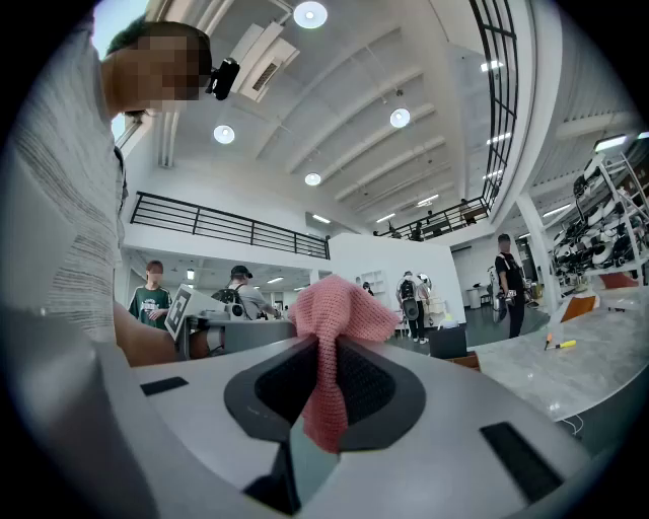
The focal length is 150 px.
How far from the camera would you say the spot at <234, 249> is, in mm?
Approx. 3347 millimetres
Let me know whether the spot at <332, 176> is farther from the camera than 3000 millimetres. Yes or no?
Yes
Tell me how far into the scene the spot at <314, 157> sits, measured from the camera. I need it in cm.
Approx. 516.7 centimetres
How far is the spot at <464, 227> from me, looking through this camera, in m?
Approx. 4.125 metres
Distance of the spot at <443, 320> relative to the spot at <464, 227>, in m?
Approx. 5.491 metres
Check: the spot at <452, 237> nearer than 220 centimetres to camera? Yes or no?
No
